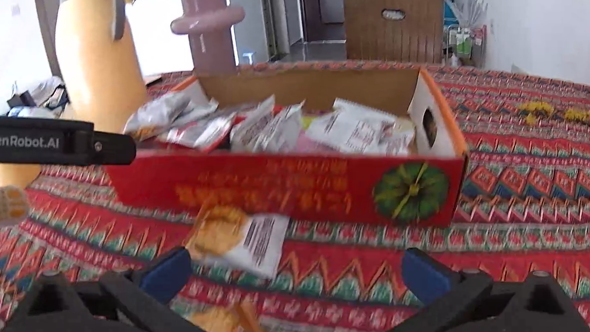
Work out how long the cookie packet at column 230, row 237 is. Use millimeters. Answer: 72
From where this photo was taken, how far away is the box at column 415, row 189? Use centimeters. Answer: 22.3
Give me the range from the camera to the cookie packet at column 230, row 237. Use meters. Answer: 0.235
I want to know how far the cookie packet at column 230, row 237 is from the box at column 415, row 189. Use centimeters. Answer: 14.1
